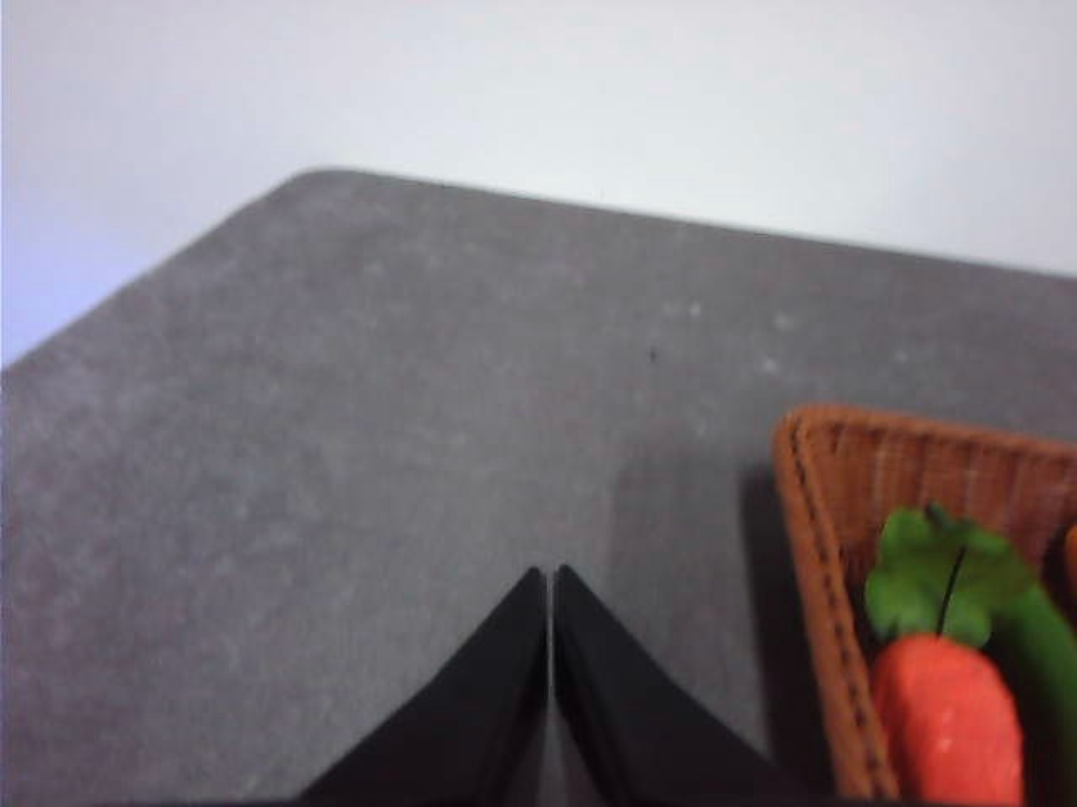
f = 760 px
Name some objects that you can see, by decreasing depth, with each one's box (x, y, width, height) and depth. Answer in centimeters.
- brown wicker basket: [774, 405, 303, 392], 34.7 cm
- green vegetable: [989, 585, 88, 222], 26.8 cm
- green vegetable: [865, 506, 172, 141], 26.3 cm
- orange vegetable: [872, 634, 151, 171], 23.2 cm

